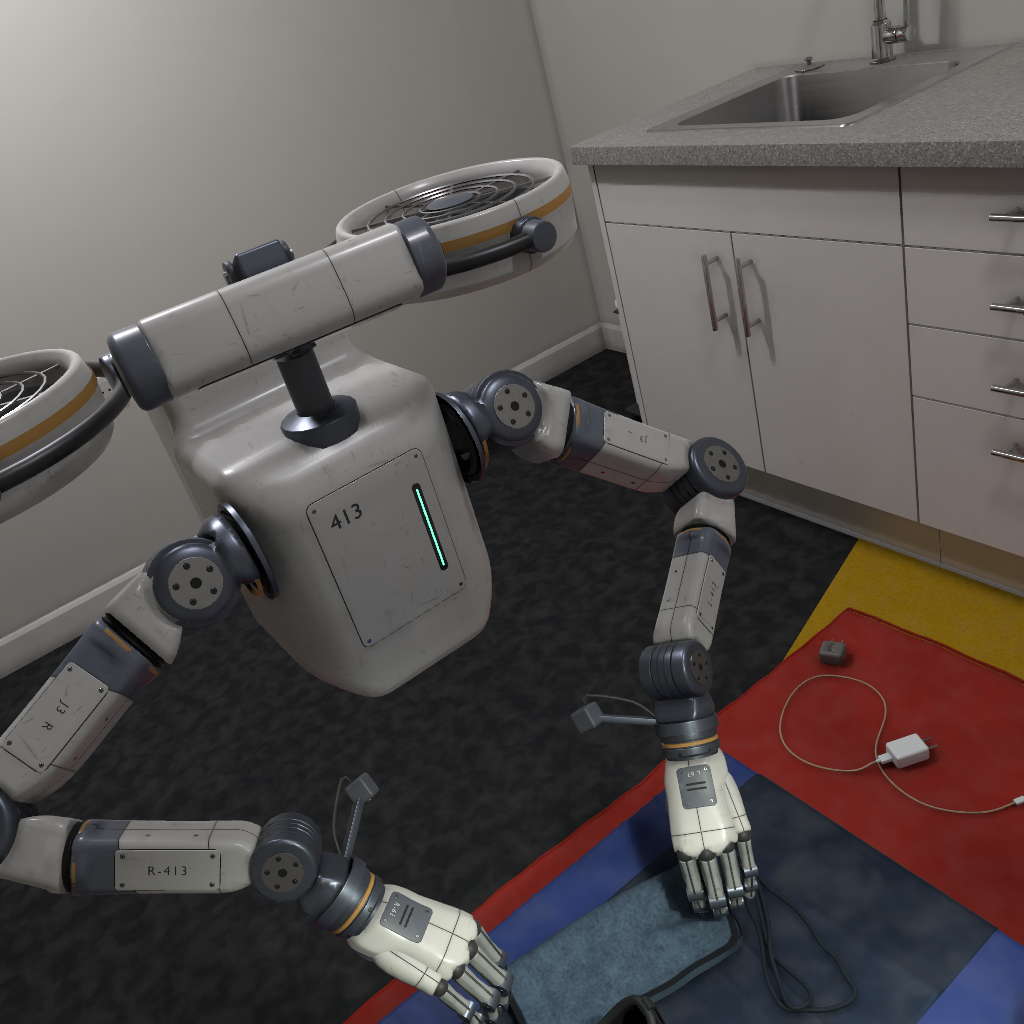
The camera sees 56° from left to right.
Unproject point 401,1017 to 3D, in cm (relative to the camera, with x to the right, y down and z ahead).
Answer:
(-11.8, 53.8, 102.2)

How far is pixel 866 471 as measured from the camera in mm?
1968

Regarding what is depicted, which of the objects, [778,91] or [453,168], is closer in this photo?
[778,91]

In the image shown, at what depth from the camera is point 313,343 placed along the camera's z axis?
2.845 ft

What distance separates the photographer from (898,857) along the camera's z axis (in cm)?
147.3

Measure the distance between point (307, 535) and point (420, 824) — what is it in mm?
1031

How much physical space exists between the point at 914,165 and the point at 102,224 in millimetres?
1952

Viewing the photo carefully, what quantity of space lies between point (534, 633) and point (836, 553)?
70.3 cm

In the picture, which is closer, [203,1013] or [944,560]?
[203,1013]

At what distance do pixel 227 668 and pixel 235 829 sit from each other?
163.3 cm

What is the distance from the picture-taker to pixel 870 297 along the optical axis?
174.8 cm

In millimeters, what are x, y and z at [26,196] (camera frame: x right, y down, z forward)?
(-1192, -775, 2356)

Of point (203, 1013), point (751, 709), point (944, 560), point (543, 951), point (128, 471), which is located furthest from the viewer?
point (128, 471)

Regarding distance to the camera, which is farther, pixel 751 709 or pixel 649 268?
pixel 649 268

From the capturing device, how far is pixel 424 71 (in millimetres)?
2842

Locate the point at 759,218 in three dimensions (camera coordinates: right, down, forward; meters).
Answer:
(0.482, -0.572, 1.869)

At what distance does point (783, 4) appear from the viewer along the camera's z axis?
2267mm

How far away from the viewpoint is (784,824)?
43.37 inches

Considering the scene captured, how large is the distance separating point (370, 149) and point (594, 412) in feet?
6.710

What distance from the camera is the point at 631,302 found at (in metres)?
2.324

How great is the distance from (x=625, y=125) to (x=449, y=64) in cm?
92.6

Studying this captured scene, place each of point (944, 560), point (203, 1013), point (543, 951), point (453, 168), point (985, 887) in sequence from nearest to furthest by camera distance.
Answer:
1. point (543, 951)
2. point (985, 887)
3. point (203, 1013)
4. point (944, 560)
5. point (453, 168)

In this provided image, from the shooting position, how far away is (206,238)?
2.626 metres
